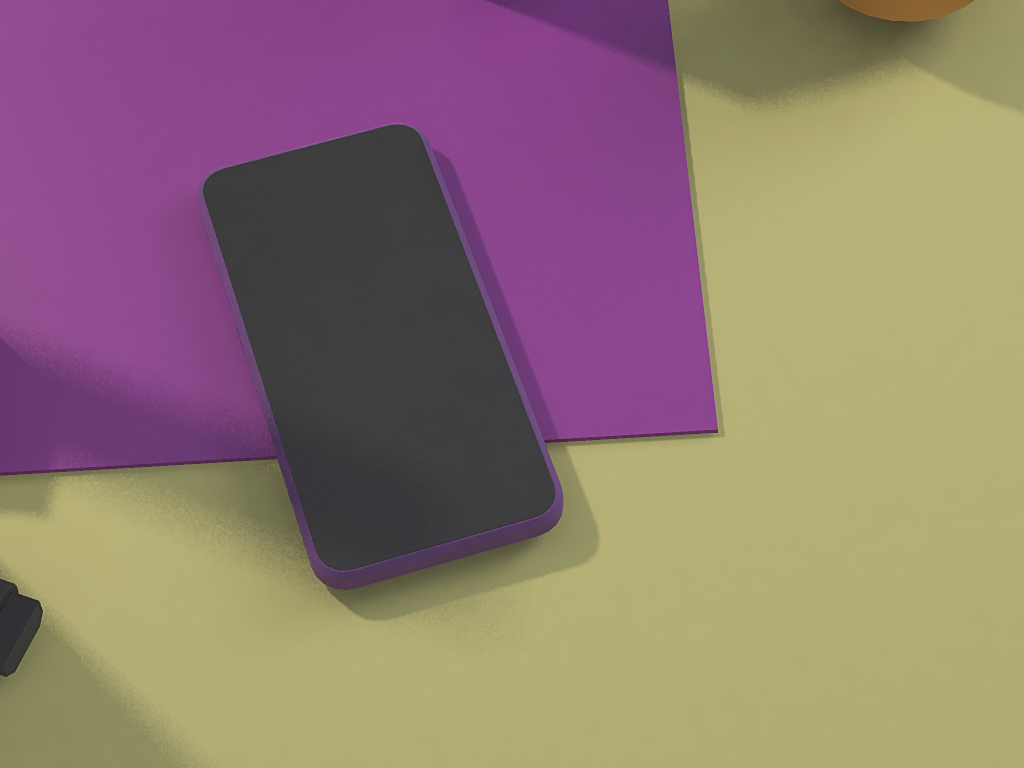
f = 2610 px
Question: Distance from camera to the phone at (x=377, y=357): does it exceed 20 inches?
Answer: yes

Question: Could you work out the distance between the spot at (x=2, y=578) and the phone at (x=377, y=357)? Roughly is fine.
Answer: Somewhere around 5 inches.

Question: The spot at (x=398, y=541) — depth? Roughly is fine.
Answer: The spot at (x=398, y=541) sits about 26 inches away.

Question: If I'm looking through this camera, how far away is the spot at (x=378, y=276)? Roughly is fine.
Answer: Close to 28 inches.

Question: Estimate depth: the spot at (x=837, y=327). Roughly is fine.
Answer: 28 inches or so.

